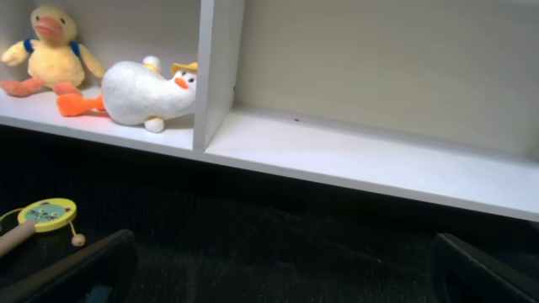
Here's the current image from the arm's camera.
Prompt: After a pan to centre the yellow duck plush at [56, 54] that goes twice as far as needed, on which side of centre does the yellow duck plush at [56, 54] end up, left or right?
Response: right

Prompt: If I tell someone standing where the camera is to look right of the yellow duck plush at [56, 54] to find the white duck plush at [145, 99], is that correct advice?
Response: yes

